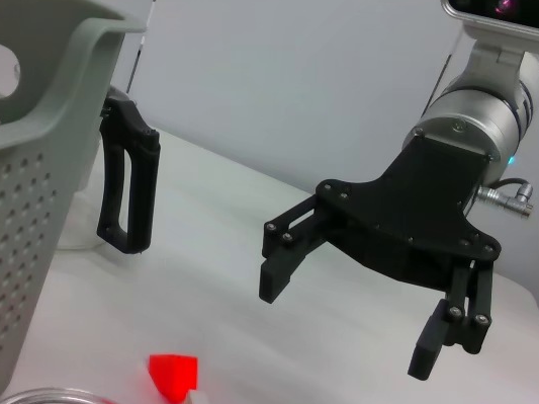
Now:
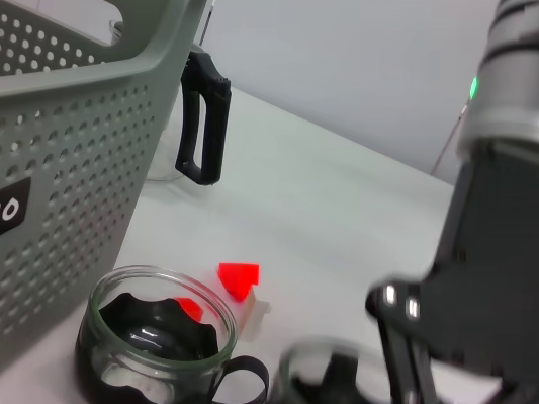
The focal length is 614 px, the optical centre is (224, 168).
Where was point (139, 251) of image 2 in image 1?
[46, 349]
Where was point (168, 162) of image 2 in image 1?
[89, 225]
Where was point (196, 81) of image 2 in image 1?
[119, 133]
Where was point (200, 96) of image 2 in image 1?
[124, 151]
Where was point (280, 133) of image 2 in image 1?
[217, 182]
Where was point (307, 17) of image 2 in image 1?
[242, 59]
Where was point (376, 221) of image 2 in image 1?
[325, 281]
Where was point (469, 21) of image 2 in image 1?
[408, 63]
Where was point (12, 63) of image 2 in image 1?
out of view
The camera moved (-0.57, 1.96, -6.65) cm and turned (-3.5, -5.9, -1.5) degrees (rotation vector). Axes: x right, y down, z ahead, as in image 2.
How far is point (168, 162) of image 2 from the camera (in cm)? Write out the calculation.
Same point in image 1: (89, 225)
Lens distortion: small
With the camera's turn undone = (89, 225) rotated by (3.5, 5.9, 1.5) degrees = (153, 184)
Disparity in y = 184 − 162 = 22 px
Pixels from centre = 184 − 168 = 16 px
Depth = (focal length × move down − pixels from centre × move ahead) ÷ disparity = (614 × 1.96 − 16 × (-6.65)) ÷ 22 = (1203.44 − (-106.4)) ÷ 22 = 1309.84 ÷ 22 = 59.5 cm
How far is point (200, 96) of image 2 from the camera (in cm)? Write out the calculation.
Same point in image 1: (124, 151)
Lens distortion: small
With the camera's turn undone = (124, 151) rotated by (3.5, 5.9, 1.5) degrees = (189, 112)
Disparity in y = 112 − 96 = 16 px
Pixels from centre = 112 − 168 = -56 px
Depth = (focal length × move down − pixels from centre × move ahead) ÷ disparity = (614 × 1.96 − (-56) × (-6.65)) ÷ 16 = (1203.44 − 372.4) ÷ 16 = 831.04 ÷ 16 = 51.9 cm
